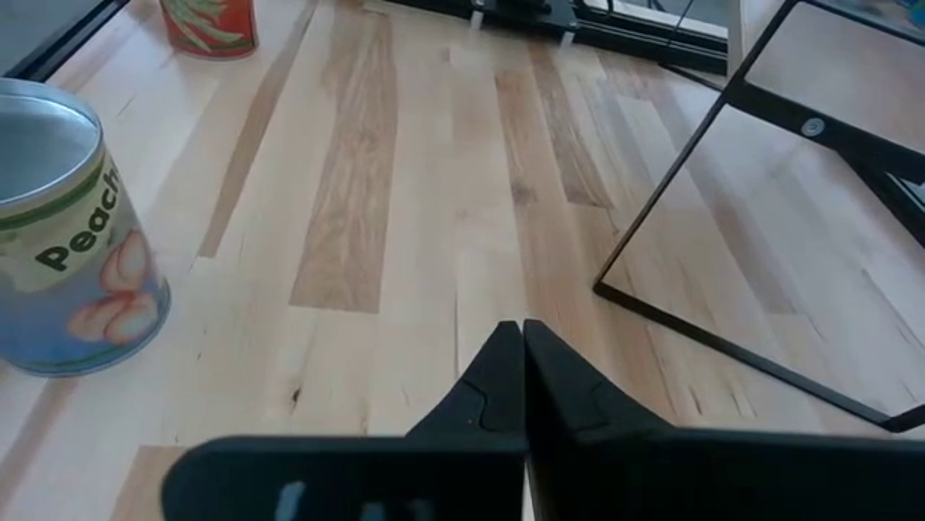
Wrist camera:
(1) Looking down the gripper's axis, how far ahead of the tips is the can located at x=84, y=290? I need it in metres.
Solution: 0.063 m
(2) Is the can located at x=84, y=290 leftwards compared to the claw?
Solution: yes
